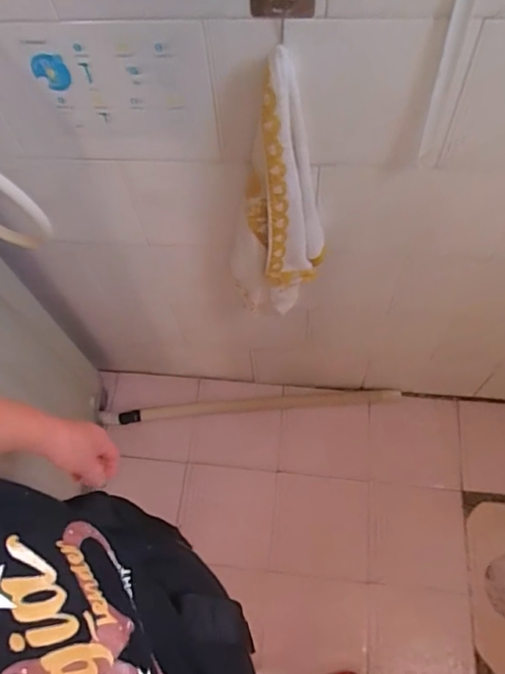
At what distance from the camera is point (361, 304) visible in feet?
3.35

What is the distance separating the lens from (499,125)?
627 millimetres

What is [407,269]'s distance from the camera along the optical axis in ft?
2.90

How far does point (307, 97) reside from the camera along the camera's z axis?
645 millimetres

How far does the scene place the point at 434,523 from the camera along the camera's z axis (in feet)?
4.19

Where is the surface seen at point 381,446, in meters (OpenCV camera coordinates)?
(0.343, 0.292, 1.329)

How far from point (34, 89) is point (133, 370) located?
0.89m

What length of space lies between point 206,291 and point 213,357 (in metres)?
0.32

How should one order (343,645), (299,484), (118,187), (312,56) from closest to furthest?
1. (312,56)
2. (118,187)
3. (343,645)
4. (299,484)

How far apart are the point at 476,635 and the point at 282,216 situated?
3.525ft

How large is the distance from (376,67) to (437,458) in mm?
1034

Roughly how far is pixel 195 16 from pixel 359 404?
102.5 centimetres

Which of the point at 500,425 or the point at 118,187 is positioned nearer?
the point at 118,187

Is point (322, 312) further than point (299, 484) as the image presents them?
No

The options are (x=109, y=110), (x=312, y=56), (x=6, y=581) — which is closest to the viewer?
(x=6, y=581)

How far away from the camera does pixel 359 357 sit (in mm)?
1252

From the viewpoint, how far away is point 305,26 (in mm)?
559

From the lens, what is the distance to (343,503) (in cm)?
128.5

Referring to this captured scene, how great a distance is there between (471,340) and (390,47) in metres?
0.74

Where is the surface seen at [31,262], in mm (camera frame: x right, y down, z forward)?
(-461, -156, 1043)

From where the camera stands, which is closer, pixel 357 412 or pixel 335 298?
pixel 335 298

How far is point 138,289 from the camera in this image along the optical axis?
42.38 inches

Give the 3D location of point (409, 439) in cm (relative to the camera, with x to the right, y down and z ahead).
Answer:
(42.0, 27.5, 133.8)
